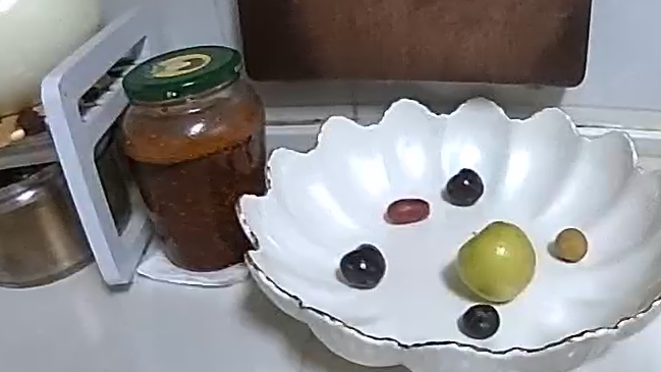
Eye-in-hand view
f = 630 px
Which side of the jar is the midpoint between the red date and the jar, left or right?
Right.

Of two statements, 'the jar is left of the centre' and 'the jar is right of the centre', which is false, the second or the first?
The second.

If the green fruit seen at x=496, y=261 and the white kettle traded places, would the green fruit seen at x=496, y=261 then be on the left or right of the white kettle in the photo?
Left.

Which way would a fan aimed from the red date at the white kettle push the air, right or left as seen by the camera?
Left.

